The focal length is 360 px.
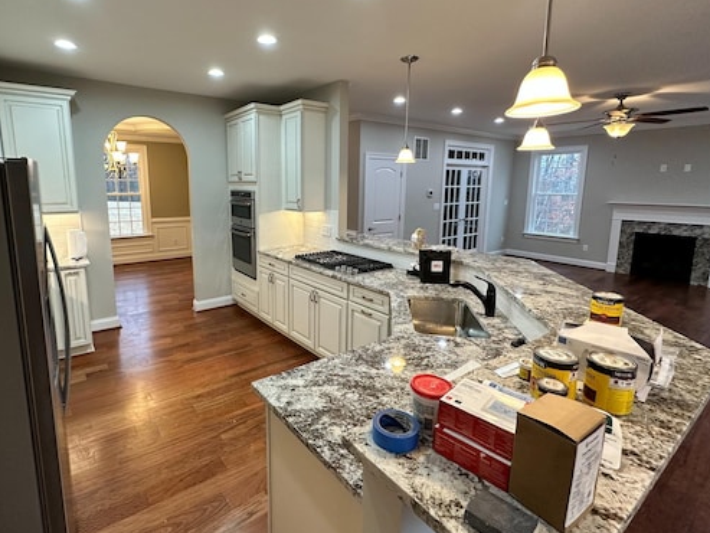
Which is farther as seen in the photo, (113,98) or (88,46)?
(113,98)

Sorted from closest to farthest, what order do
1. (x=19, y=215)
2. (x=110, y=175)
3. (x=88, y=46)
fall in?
(x=19, y=215), (x=88, y=46), (x=110, y=175)

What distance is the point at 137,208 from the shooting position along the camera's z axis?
6.83 meters

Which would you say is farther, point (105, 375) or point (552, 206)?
point (552, 206)

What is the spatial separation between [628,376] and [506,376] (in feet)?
1.06

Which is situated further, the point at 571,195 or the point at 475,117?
the point at 571,195

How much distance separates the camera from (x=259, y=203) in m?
3.83

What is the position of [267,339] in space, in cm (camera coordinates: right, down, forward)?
(-95, 74, 377)

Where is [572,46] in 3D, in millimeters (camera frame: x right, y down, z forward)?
(1626, -1685, 2813)

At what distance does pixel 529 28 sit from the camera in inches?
94.7

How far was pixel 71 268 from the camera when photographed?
2.99m

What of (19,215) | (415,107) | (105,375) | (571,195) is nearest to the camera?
(19,215)

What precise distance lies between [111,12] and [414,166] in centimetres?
508

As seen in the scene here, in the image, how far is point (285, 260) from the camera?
11.7 feet

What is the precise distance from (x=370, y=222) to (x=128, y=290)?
12.7 ft

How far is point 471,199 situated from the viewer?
765cm

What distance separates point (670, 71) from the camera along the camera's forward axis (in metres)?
3.48

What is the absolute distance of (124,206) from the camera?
263 inches

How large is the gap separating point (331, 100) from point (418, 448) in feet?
11.5

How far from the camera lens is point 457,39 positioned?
2.58 meters

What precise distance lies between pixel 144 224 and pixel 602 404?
7765mm

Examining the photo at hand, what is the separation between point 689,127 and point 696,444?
19.9 feet

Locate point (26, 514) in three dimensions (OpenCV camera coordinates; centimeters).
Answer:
(-120, 90, 126)
